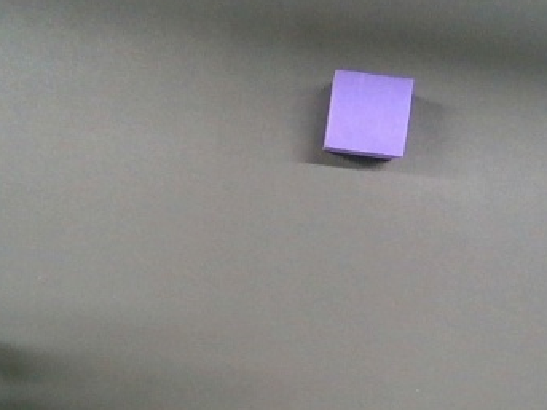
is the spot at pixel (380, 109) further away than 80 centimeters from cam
No.
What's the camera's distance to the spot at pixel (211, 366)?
~54.9 centimeters.
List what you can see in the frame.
A purple block on a plain grey surface.
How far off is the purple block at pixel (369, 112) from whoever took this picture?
~47.9 centimeters.
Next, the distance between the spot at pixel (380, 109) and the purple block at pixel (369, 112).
~0.9 centimeters.
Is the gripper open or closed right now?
Can't tell, gripper fingers aren't clearly visible.
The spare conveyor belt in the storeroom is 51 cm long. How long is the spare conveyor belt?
51 cm
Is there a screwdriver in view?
No, there's no screwdriver in view.
